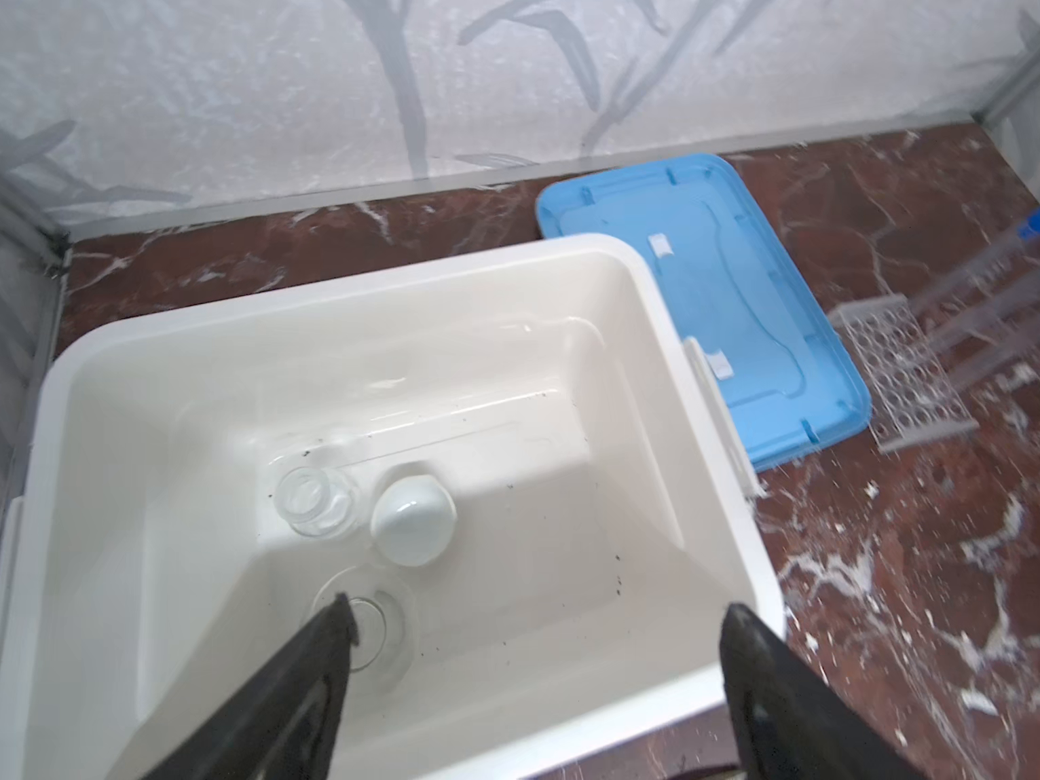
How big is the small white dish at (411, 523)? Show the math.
Actual size: about 6.6 cm
Edges: (384, 492), (443, 551)
Size in the image = sqrt((443 - 384)^2 + (551 - 492)^2) = 83 px
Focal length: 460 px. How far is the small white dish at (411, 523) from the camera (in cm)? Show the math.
Depth = focal length * actual size / size in the image = 460 * 6.6 / 83 = 36.6 cm
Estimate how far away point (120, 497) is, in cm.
24.2
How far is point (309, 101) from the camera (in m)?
0.439
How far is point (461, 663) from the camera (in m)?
0.343
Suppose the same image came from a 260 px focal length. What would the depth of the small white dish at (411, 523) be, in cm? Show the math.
Depth = focal length * actual size / size in the image = 260 * 6.6 / 83 = 20.7 cm
